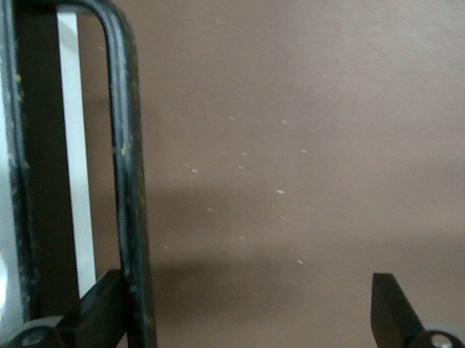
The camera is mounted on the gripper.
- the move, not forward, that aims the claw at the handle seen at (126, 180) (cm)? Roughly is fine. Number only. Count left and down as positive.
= 4, -5
